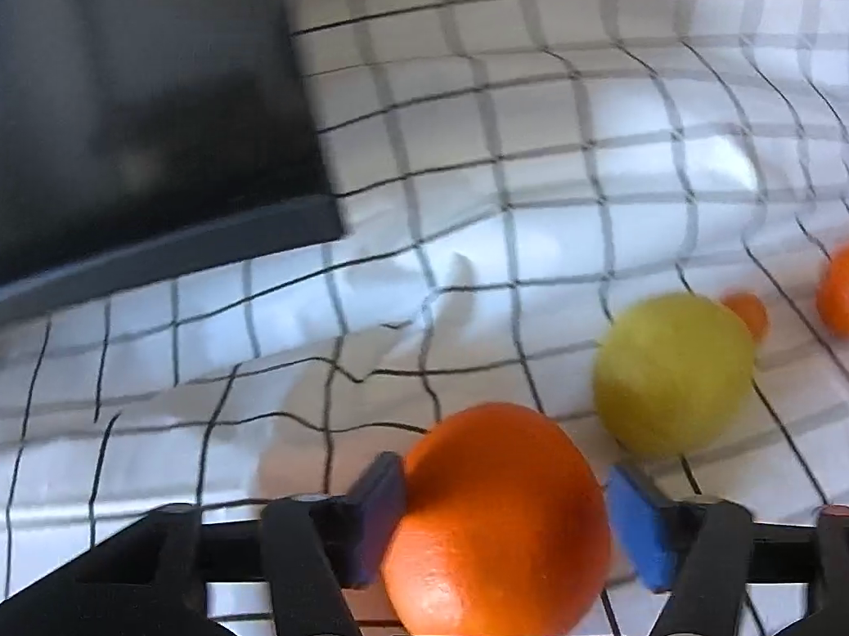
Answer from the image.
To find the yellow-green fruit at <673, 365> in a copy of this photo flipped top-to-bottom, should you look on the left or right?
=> right
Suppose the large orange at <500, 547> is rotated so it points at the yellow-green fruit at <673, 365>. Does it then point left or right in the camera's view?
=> right
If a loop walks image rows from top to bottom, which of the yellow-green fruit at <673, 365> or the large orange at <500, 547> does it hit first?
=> the yellow-green fruit
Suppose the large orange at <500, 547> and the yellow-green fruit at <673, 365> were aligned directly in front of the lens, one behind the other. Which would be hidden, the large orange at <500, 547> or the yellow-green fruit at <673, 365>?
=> the yellow-green fruit
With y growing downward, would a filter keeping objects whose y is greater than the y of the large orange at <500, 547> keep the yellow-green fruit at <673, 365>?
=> no
